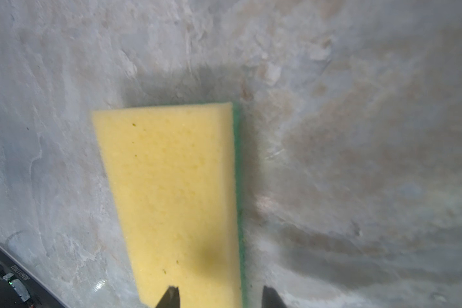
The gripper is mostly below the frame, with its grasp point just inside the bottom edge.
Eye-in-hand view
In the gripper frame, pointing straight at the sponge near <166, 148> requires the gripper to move up.
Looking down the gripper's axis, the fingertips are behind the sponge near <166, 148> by 0.021 metres.
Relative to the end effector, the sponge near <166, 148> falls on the left.
